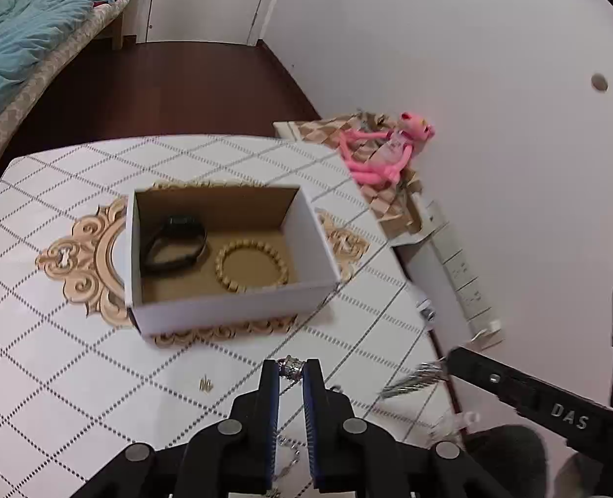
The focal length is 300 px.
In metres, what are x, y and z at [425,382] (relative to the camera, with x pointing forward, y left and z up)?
(0.167, -0.077, -0.082)

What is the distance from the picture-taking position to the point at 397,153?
831mm

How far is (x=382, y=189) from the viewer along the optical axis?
3.048ft

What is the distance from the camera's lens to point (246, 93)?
146.8 centimetres

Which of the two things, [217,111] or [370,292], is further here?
[217,111]

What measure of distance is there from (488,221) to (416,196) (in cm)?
25.3

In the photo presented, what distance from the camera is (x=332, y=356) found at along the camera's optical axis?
0.30m

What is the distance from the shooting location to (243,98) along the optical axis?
142.6 cm

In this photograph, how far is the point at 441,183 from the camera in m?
0.81

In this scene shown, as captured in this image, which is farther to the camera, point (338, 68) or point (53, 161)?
point (338, 68)

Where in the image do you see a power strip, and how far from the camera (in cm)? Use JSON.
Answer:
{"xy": [458, 270], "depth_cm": 77.2}

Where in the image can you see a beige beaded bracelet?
[252,265]

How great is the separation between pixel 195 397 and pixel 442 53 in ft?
3.34

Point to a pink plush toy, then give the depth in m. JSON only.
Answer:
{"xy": [389, 152], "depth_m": 0.852}

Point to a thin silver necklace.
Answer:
[292,367]

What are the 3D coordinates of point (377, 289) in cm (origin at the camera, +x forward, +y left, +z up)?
(37.5, -9.2, -5.0)

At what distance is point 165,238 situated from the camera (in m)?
0.30

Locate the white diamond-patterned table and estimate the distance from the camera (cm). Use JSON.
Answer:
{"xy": [56, 373], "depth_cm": 18.5}

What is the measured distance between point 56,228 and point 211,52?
2.06m

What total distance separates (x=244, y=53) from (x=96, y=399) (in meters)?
2.35

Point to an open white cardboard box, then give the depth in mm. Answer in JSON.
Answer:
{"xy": [227, 307], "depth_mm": 239}

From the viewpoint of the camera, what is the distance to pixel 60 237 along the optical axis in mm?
259

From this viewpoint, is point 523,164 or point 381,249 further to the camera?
point 523,164
